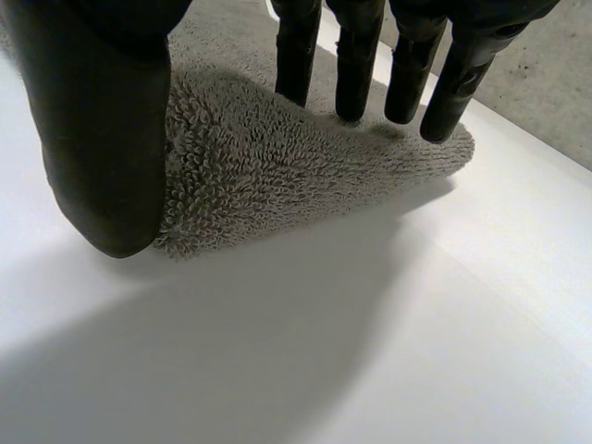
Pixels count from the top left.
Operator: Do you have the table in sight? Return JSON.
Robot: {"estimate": true}
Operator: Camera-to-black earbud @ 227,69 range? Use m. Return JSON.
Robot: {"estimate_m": null}
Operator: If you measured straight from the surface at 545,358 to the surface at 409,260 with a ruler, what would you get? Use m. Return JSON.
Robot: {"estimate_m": 0.122}
